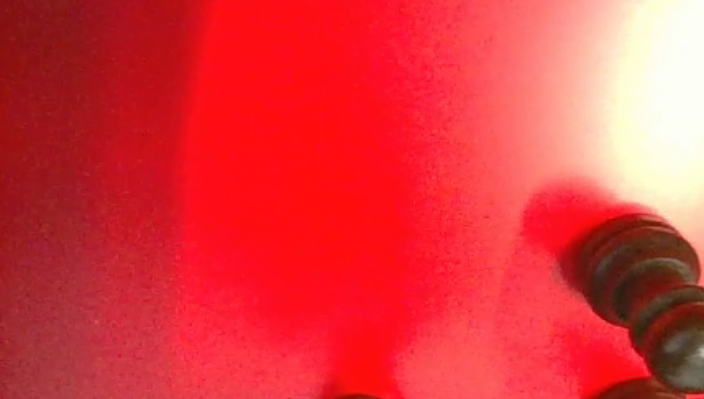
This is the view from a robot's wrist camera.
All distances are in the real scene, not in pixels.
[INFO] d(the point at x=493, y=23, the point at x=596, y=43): 1.4 cm
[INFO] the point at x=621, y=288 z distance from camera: 9.8 cm
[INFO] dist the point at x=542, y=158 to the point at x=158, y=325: 6.4 cm
